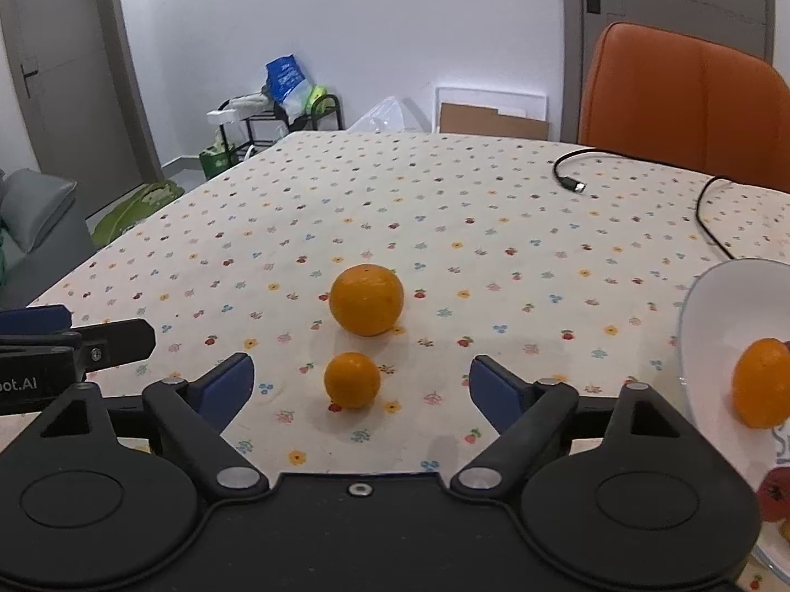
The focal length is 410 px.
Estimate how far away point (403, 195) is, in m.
0.347
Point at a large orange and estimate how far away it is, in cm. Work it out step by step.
Position in the image: (368, 293)
Endpoints: (330, 292), (402, 306)
Size in the image = sqrt((402 - 330)**2 + (306 - 292)**2) = 73 px
Actual size ~ 3.7 cm
Distance from the camera = focal length * actual size / size in the image = 410 * 3.7 / 73 = 20.8 cm
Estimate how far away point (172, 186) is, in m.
2.440
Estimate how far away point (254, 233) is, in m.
0.324
